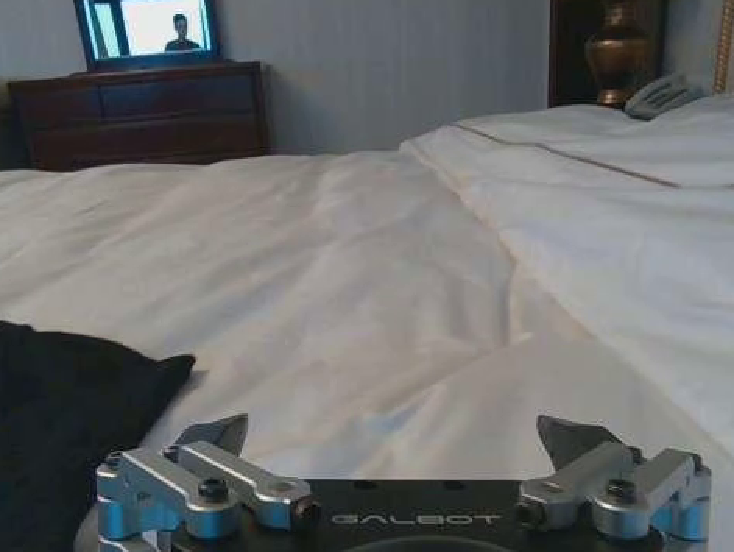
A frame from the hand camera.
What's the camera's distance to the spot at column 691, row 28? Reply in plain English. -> It's about 210.6 centimetres away.
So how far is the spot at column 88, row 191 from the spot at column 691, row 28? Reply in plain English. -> 202.7 centimetres
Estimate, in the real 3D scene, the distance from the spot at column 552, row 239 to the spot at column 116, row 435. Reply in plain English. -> The distance is about 43.1 centimetres.
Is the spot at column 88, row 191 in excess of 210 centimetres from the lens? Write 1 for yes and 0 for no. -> 0
